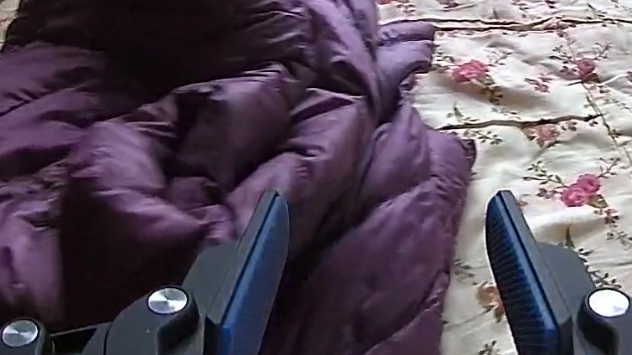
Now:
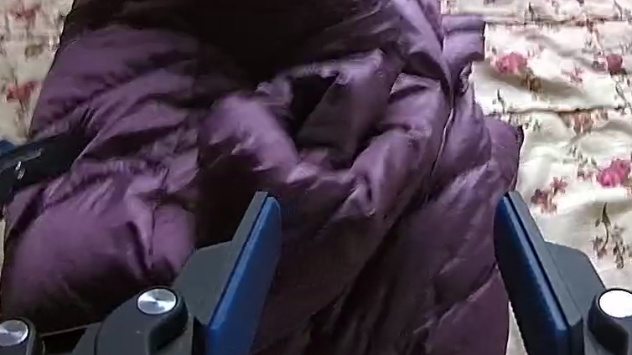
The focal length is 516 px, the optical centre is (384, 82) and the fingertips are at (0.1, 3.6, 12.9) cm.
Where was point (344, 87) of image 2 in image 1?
[223, 104]
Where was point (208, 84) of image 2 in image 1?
[110, 103]
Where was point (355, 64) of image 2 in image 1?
[244, 78]
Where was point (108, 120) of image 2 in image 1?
[7, 140]
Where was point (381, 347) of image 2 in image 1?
out of view
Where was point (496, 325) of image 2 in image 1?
out of view
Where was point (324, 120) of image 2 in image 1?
[203, 143]
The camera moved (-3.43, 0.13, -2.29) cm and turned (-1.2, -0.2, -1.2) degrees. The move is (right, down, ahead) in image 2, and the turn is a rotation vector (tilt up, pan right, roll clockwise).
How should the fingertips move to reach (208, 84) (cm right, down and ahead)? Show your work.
Same point in image 1: (110, 103)
Lens distortion: too large to triangulate
Depth ≈ 21.8 cm
Right of the camera ≈ -7.8 cm
Down from the camera ≈ 0.1 cm
Offset = (right, down, depth) - fingertips = (-7.8, 0.1, 21.8) - (0.1, 3.6, 12.9) = (-7.9, -3.5, 8.9) cm
Between the fingers? no
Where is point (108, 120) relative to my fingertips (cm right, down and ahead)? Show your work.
Same point in image 1: (7, 140)
Lens distortion: too large to triangulate
Depth ≈ 19.5 cm
Right of the camera ≈ -11.6 cm
Down from the camera ≈ 1.6 cm
Offset = (right, down, depth) - fingertips = (-11.6, 1.6, 19.5) - (0.1, 3.6, 12.9) = (-11.7, -2.0, 6.6) cm
Between the fingers? no
